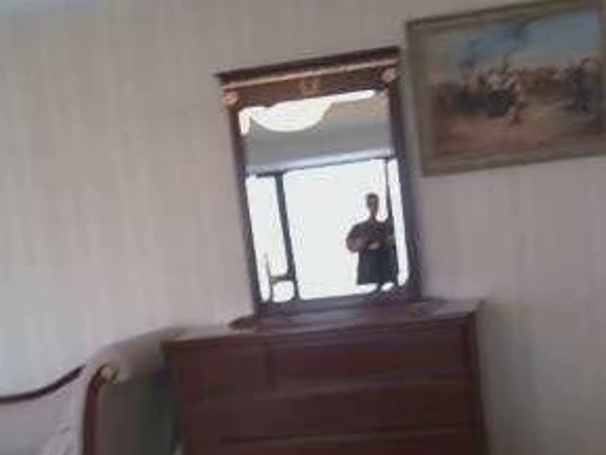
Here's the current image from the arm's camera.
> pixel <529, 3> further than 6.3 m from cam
No
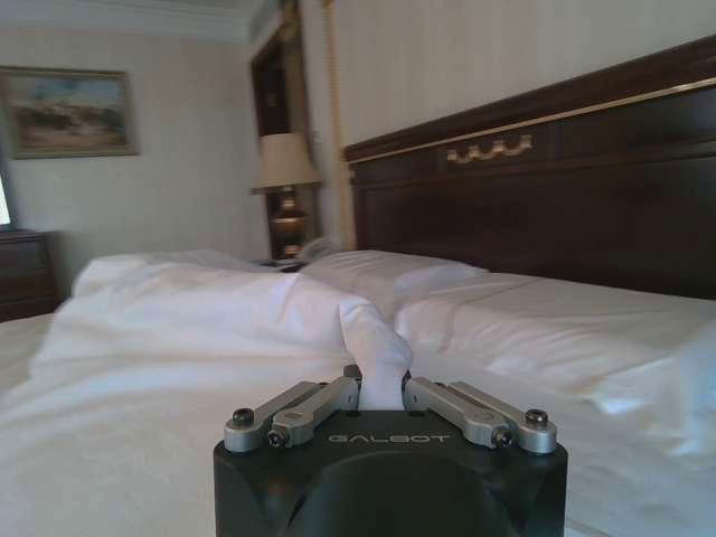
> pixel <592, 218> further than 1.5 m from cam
No
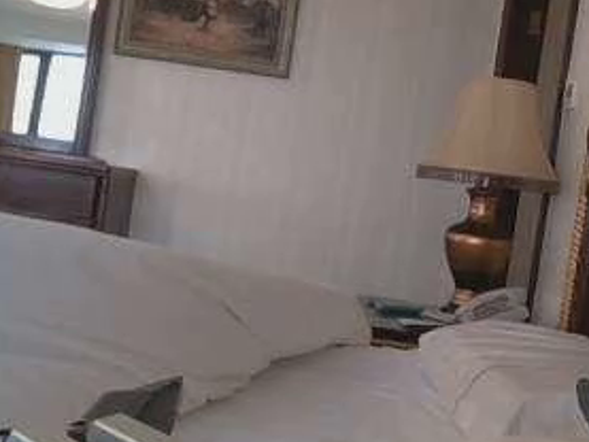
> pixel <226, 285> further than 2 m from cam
No
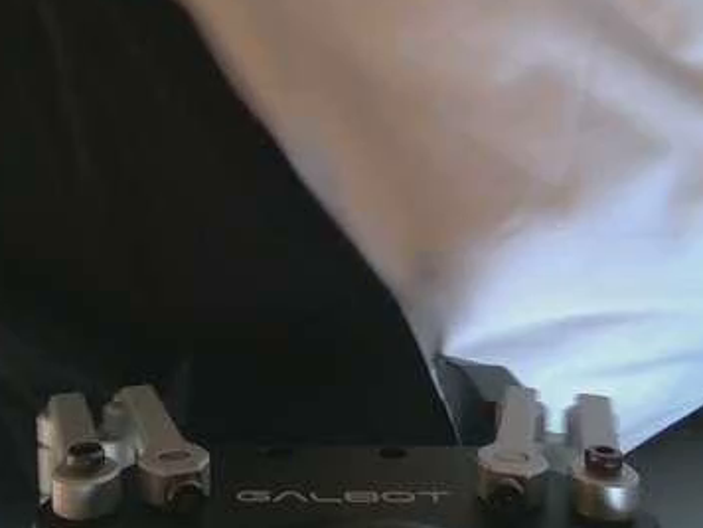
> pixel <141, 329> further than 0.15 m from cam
Yes
